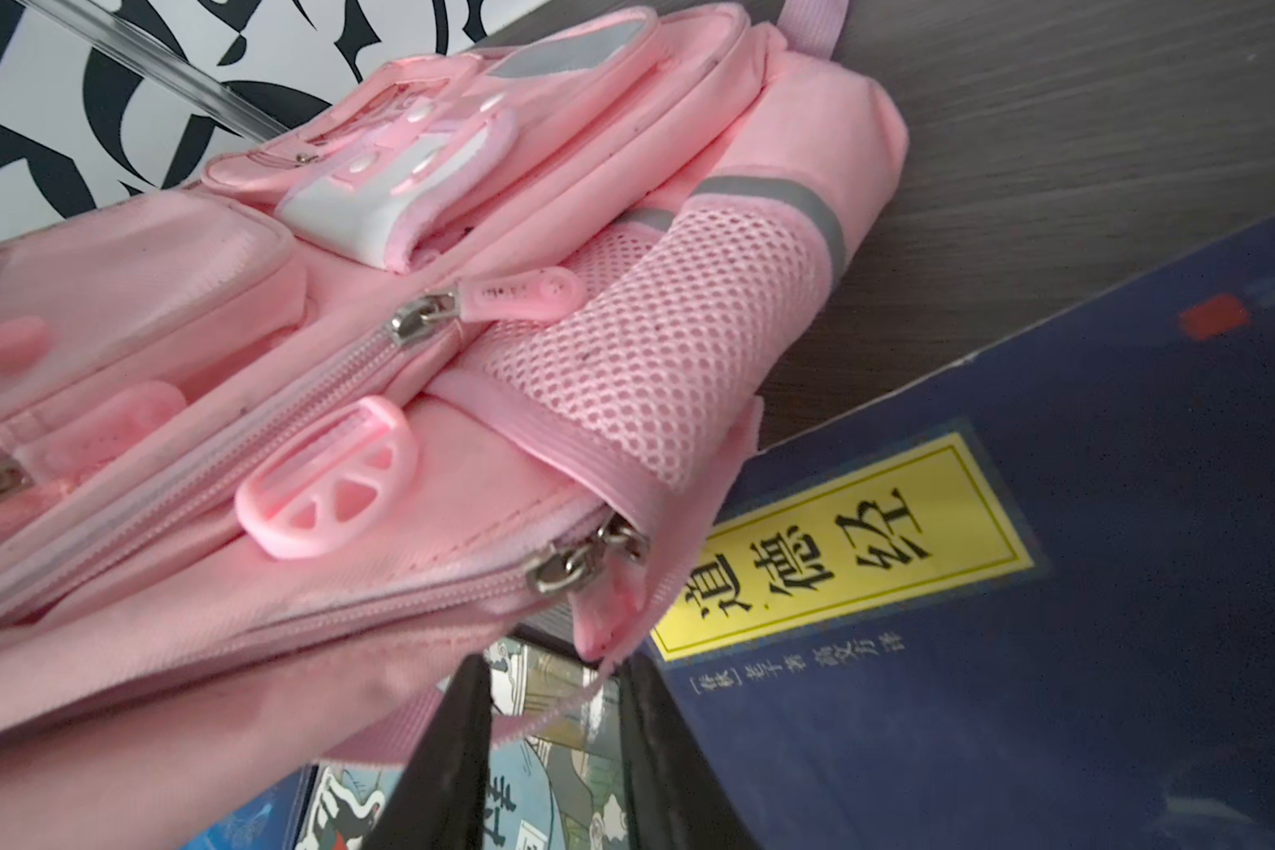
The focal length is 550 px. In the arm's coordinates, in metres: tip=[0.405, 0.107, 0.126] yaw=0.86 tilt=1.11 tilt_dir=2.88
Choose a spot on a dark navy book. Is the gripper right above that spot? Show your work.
Dark navy book: pixel (1018, 624)
Spot straight below the gripper: (823, 677)
Error right in the picture ≈ 0.051 m
Error up in the picture ≈ 0.012 m
Picture right, in the arm's axes = (cos(yaw), sin(yaw)) = (cos(0.86), sin(0.86)) = (0.652, 0.758)
Picture up, in the arm's axes = (-sin(yaw), cos(yaw)) = (-0.758, 0.652)
Move = error right × picture right + error up × picture up = 0.051 × (0.652, 0.758) + 0.012 × (-0.758, 0.652) = (0.024, 0.046) m
New position = tip + move = (0.405, 0.107) + (0.024, 0.046) = (0.429, 0.153) m
Length of the move = √(0.024² + 0.046²) = 0.052 m
Lined up (within 0.02 m)? 0.052 ≥ 0.02, so no
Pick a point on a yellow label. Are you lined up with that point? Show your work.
Yellow label: pixel (780, 550)
Spot straight below the gripper: (823, 677)
Error right in the picture ≈ -0.006 m
Error up in the picture ≈ 0.034 m
Picture right, in the arm's axes = (cos(yaw), sin(yaw)) = (cos(0.86), sin(0.86)) = (0.652, 0.758)
Picture up, in the arm's axes = (-sin(yaw), cos(yaw)) = (-0.758, 0.652)
Move = error right × picture right + error up × picture up = -0.006 × (0.652, 0.758) + 0.034 × (-0.758, 0.652) = (-0.030, 0.018) m
New position = tip + move = (0.405, 0.107) + (-0.030, 0.018) = (0.375, 0.125) m
Length of the move = √((-0.030)² + 0.018²) = 0.035 m
Lined up (within 0.02 m)? 0.035 ≥ 0.02, so no
